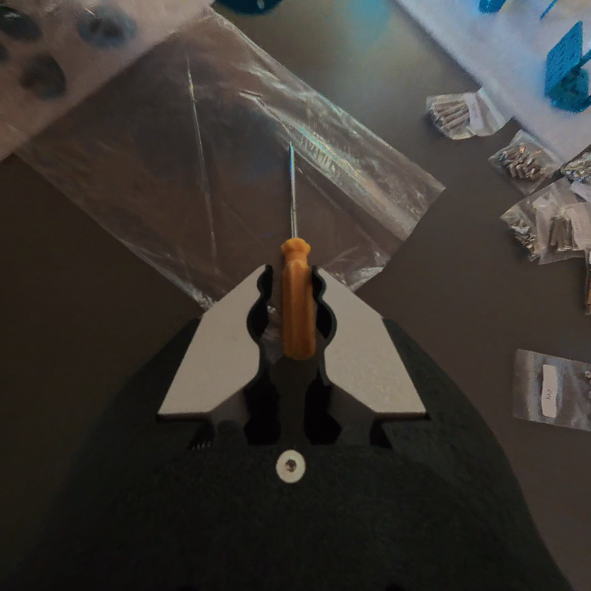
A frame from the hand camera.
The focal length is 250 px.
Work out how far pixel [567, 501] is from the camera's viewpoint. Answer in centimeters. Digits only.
14.0
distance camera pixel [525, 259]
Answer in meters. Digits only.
0.172
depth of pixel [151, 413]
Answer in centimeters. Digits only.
6.3
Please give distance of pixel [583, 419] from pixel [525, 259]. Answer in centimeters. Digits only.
10.4
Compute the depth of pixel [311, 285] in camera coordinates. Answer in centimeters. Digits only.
14.4
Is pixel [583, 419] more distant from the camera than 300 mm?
No.
